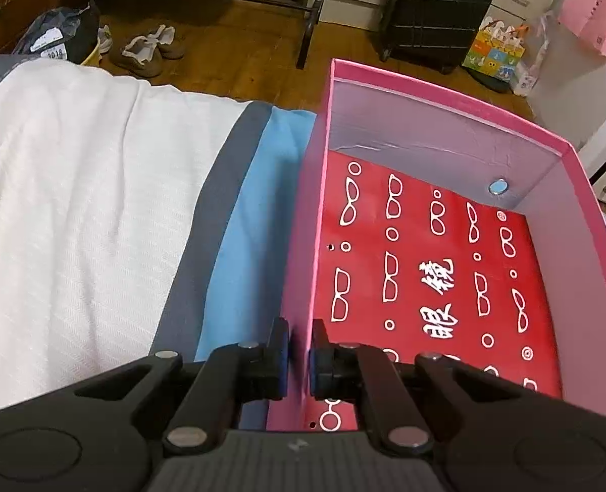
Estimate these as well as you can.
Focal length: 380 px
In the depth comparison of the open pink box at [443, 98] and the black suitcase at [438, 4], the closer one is the open pink box.
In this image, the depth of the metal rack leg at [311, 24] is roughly 1048 millimetres.
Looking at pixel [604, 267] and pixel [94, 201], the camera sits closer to pixel [604, 267].
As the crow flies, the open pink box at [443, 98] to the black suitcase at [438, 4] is 1186 millimetres.
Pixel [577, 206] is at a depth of 242 millimetres.
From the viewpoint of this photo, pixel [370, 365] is 94 millimetres away.
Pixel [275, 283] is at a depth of 264 millimetres.
